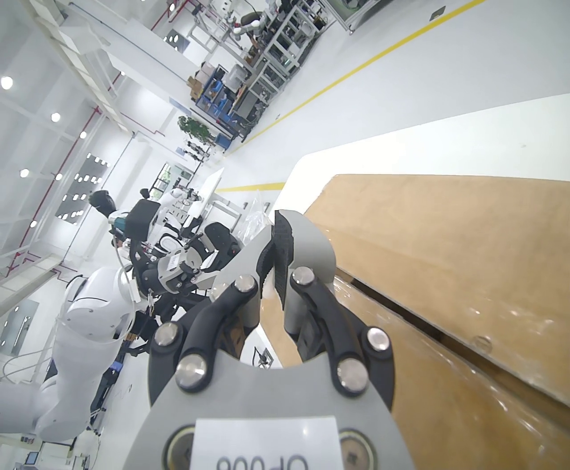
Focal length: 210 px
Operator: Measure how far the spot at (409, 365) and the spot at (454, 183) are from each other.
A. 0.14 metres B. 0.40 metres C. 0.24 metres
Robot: A
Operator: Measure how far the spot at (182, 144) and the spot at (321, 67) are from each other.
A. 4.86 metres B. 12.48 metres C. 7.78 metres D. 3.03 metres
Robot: A
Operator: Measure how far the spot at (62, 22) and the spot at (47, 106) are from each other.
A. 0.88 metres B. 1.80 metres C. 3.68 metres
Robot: B
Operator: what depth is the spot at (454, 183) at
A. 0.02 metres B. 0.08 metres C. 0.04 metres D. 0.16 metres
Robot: D
